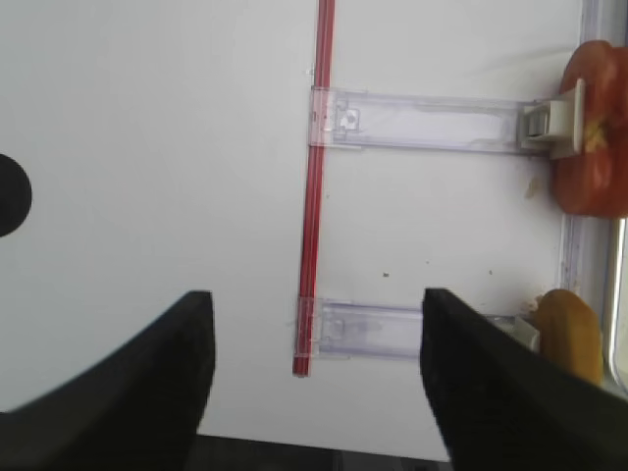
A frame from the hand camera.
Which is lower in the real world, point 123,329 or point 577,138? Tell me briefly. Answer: It's point 123,329.
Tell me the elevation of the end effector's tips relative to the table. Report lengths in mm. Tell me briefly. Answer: The drop is 199 millimetres.
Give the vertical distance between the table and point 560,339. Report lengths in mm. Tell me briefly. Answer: It's 67 millimetres up.
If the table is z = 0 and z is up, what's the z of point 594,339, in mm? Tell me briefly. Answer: Its height is 84 millimetres.
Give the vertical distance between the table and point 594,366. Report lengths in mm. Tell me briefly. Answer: Its height is 90 millimetres.
